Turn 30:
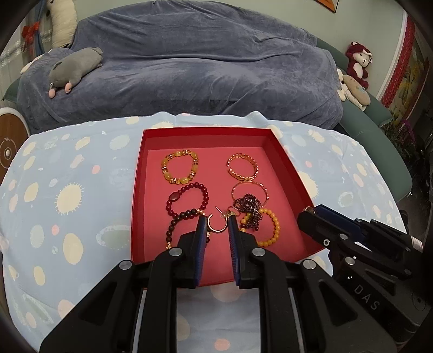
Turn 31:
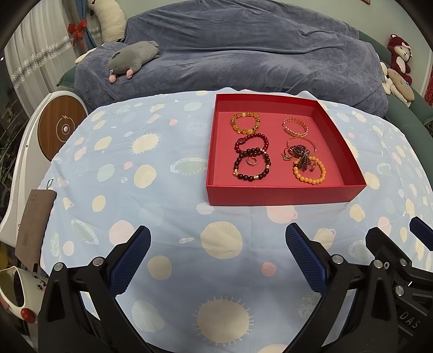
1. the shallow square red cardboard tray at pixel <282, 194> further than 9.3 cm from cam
yes
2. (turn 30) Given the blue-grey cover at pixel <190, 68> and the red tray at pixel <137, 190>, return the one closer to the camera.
red tray
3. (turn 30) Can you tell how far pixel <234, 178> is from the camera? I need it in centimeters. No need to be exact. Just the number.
28
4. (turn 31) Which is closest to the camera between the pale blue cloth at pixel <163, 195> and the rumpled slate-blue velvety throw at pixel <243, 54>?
pale blue cloth
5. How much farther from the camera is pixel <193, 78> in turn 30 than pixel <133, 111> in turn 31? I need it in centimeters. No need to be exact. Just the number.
29
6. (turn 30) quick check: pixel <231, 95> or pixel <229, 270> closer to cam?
pixel <229, 270>
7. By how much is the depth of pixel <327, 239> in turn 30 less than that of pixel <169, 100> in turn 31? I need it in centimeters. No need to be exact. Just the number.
33
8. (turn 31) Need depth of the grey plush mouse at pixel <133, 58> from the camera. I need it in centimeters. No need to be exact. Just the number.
74
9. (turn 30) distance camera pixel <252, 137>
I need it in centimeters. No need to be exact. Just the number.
32
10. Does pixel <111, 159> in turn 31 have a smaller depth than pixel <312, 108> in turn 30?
yes
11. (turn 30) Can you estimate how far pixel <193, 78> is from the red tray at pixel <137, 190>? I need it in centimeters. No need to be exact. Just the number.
70
